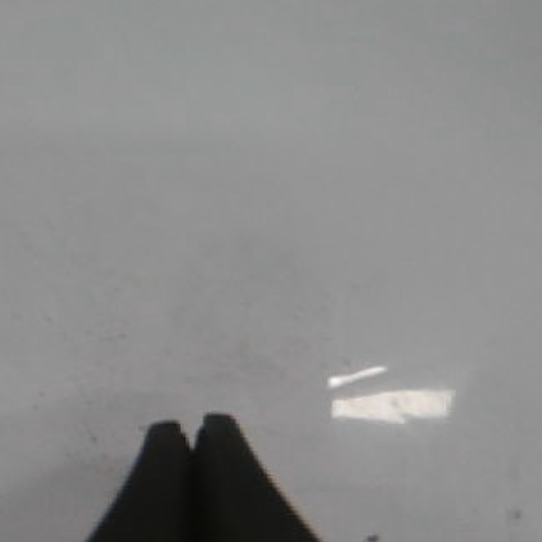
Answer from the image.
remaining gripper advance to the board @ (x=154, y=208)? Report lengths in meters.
approx. 0.040 m
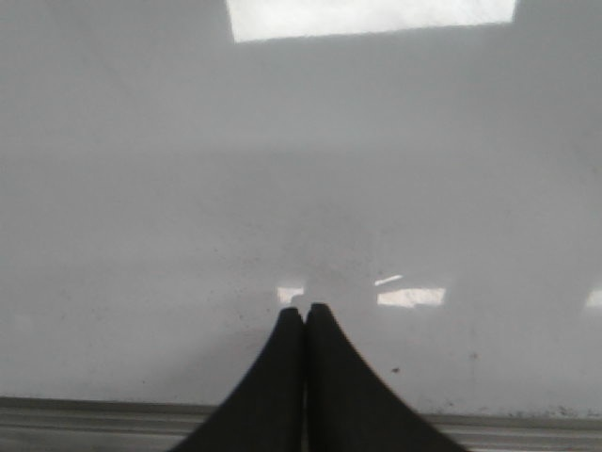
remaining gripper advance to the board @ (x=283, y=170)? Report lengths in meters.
approx. 0.043 m
